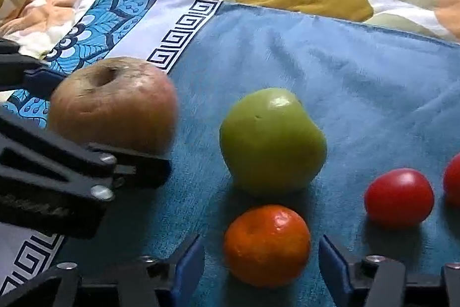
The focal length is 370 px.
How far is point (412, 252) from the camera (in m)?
0.175
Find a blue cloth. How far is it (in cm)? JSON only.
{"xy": [393, 98], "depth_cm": 23.8}
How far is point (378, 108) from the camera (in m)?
0.233
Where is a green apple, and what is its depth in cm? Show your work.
Location: (274, 150)
Endpoints: (250, 94), (293, 191)
Span in the image = sqrt((293 - 250)**2 + (191 - 94)**2) = 106 px
Actual span ~ 5.2 cm
Depth = focal length * actual span / span in the image = 370 * 5.2 / 106 = 18.2 cm
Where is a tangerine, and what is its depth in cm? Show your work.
Location: (268, 242)
Endpoints: (223, 246), (310, 246)
Span in the image = 310 - 223 = 87 px
Actual span ~ 3.8 cm
Depth = focal length * actual span / span in the image = 370 * 3.8 / 87 = 16.2 cm
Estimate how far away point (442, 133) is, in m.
0.219
